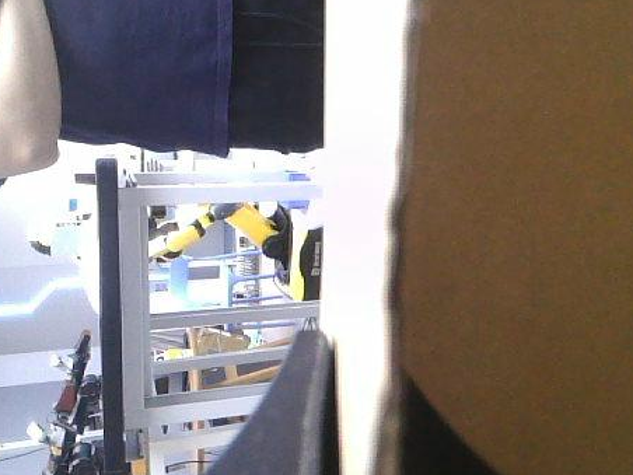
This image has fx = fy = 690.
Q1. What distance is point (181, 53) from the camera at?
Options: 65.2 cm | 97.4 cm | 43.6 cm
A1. 97.4 cm

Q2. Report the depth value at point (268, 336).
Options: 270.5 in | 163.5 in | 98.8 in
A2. 163.5 in

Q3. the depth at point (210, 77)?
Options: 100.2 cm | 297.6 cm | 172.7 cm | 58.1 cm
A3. 100.2 cm

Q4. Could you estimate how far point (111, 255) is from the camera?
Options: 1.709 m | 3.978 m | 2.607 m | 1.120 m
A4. 1.709 m

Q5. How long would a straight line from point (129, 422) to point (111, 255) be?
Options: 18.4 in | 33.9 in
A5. 18.4 in

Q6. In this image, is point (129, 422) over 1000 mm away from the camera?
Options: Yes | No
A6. Yes

